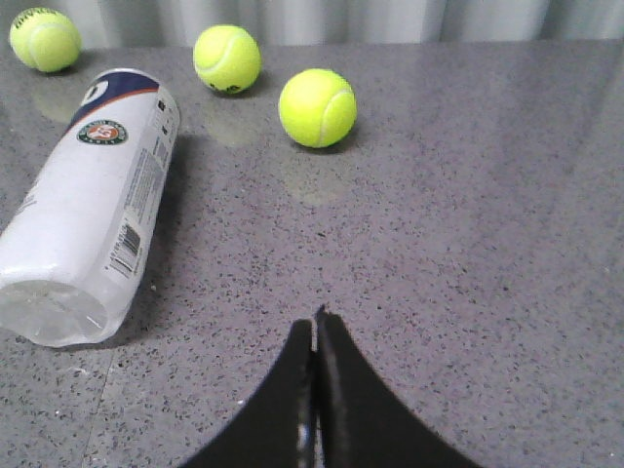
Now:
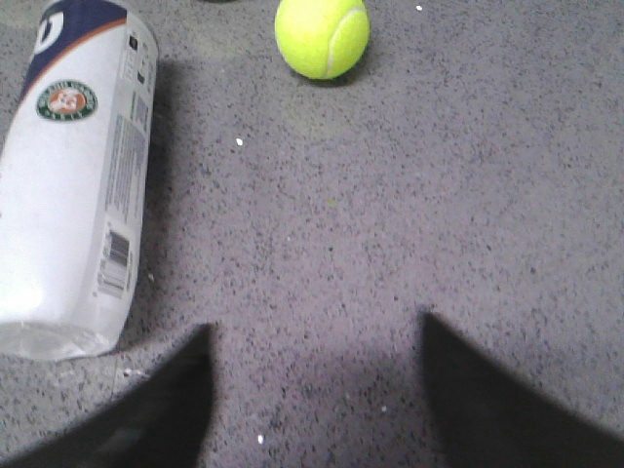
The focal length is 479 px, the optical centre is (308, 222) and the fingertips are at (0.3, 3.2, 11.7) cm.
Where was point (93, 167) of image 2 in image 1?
[118, 177]
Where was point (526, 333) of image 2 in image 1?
[501, 337]
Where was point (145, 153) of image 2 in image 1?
[162, 183]
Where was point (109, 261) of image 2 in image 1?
[122, 246]
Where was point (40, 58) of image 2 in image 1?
[85, 107]
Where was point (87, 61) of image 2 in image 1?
[123, 110]
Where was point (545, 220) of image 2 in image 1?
[514, 251]
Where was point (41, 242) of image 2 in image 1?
[67, 219]
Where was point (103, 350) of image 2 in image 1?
[104, 334]
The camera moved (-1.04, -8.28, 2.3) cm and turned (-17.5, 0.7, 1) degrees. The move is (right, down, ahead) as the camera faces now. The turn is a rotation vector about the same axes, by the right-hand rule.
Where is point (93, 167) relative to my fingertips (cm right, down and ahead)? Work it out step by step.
In image 1: (118, 177)
Lens distortion: small
Corrected for the turn = (118, 177) rotated by (17.5, -0.7, -1) degrees = (94, 23)
Shift in y = 23 - 167 = -144 px
Pixels from centre = 23 - 222 = -199 px
Depth = (focal length * move down - pixels from centre * move ahead) / shift = (479 * (-8.28) - (-199) * 2.3) / (-144) = (-3966.12 - (-457.7)) / (-144) = -3508.42 / (-144) = 24.4 cm
Right of the camera = (x - centre x) * depth / focal length = (93 - 308) * 24.4 / 479 = -11.0 cm
Down from the camera = (y - centre y) * depth / focal length = (167 - 222) * 24.4 / 479 = -2.8 cm
From the fingertips = (right, down, depth) - fingertips = (-11.0, -2.8, 24.4) - (0.3, 3.2, 11.7) = (-11.3, -6.0, 12.7) cm
Between the fingers? no
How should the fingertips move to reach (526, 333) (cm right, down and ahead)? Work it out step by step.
In image 1: (501, 337)
Lens distortion: small
Corrected for the turn = (501, 337) rotated by (17.5, -0.7, -1) degrees = (490, 185)
Shift in y = 185 - 333 = -148 px
Pixels from centre = 185 - 222 = -37 px
Depth = (focal length * move down - pixels from centre * move ahead) / shift = (479 * (-8.28) - (-37) * 2.3) / (-148) = (-3966.12 - (-85.1)) / (-148) = -3881.02 / (-148) = 26.2 cm
Right of the camera = (x - centre x) * depth / focal length = (526 - 308) * 26.2 / 479 = 11.9 cm
Down from the camera = (y - centre y) * depth / focal length = (333 - 222) * 26.2 / 479 = 6.1 cm
From the fingertips = (right, down, depth) - fingertips = (11.9, 6.1, 26.2) - (0.3, 3.2, 11.7) = (11.6, 2.9, 14.5) cm
Between the fingers? no
